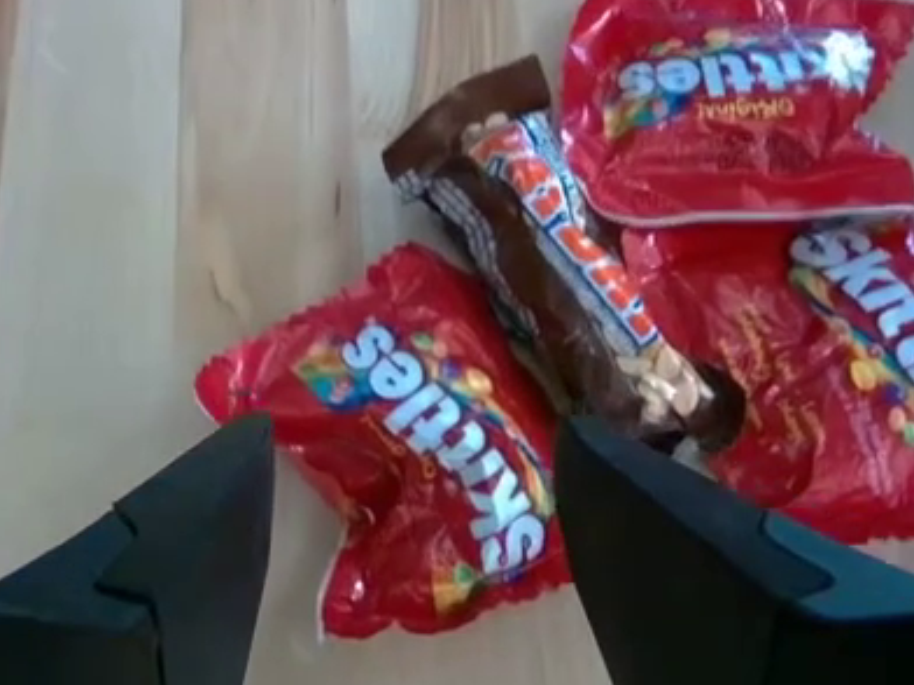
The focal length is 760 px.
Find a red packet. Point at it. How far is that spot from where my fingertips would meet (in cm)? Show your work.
Where the fingertips would meet: pixel (434, 455), depth: about 10.9 cm
Red packet: pixel (388, 378), depth: about 14.2 cm
Forward = object depth - fingertip depth = 14.2 - 10.9 = 3.3 cm
Right of the fingertips: about -0.5 cm
Down from the fingertips: about -0.9 cm
Total distance = sqrt(forward^2 + right^2 + down^2) = sqrt(3.3^2 + (-0.5)^2 + (-0.9)^2) = 3.5 cm
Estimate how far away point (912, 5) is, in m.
0.18
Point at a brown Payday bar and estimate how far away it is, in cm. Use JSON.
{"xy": [474, 159], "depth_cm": 15.9}
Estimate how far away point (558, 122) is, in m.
0.18
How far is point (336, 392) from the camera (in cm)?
14.2
